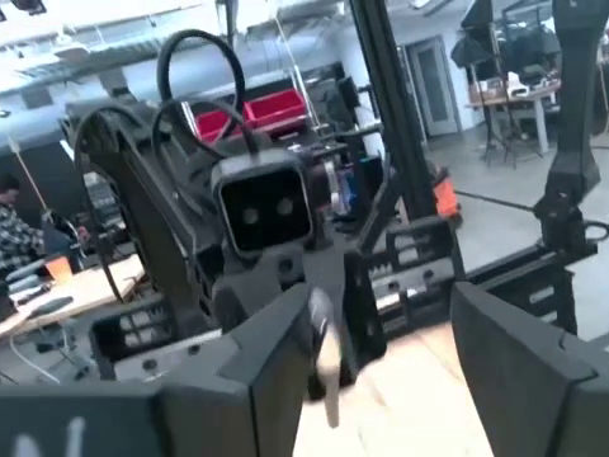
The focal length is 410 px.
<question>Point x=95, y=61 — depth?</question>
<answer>4202 mm</answer>
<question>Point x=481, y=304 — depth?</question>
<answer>85 mm</answer>
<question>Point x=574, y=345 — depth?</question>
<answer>64 mm</answer>
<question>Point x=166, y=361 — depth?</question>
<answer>196 mm</answer>
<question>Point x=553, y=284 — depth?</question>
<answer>597 mm</answer>
